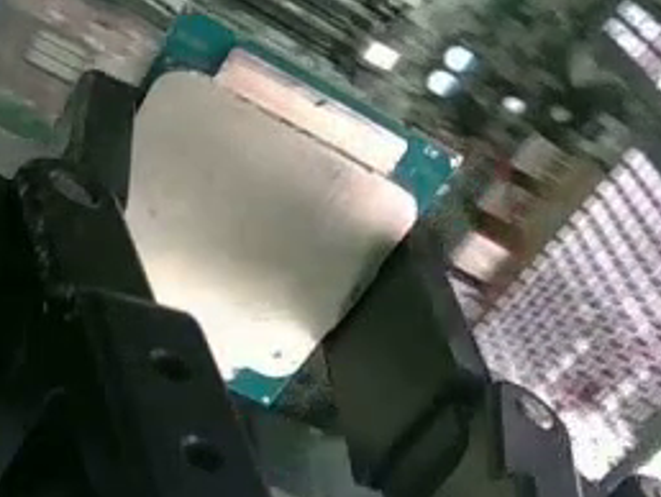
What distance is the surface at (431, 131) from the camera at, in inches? 14 in
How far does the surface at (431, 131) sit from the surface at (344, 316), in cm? 21 cm
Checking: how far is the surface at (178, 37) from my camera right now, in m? 0.13 m
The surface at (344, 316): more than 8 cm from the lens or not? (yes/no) Yes
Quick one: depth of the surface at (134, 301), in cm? 9 cm
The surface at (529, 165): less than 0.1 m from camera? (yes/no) No
